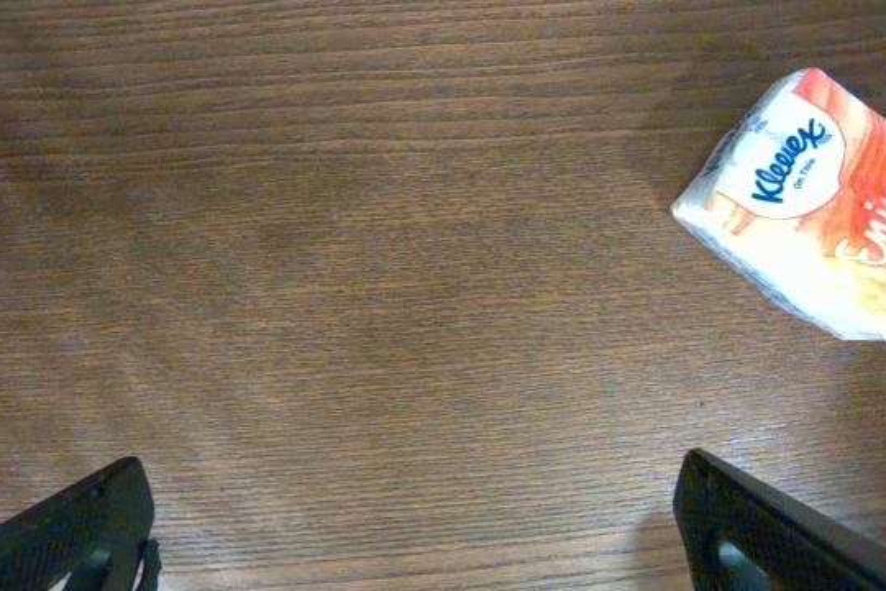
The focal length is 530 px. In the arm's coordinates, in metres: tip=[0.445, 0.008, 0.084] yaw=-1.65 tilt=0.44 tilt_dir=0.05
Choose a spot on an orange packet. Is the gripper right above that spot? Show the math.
Orange packet: at (806, 202)
Spot straight below the gripper: (430, 388)
Offset right in the image ≈ 0.108 m
Offset up in the image ≈ 0.061 m
Image right, in the arm's axes = (cos(yaw), sin(yaw)) = (cos(-1.65), sin(-1.65)) = (-0.079, -0.997)
Image up, in the arm's axes = (-sin(yaw), cos(yaw)) = (0.997, -0.079)
Move = offset right * image right + offset up * image up = 0.108 * (-0.079, -0.997) + 0.061 * (0.997, -0.079) = (0.052, -0.112) m
Target = tip + move = (0.445, 0.008) + (0.052, -0.112) = (0.497, -0.104) m
Length of the move = sqrt(0.052^2 + (-0.112)^2) = 0.123 m
Lined up (within 0.02 m)? 0.123 >= 0.02, so no
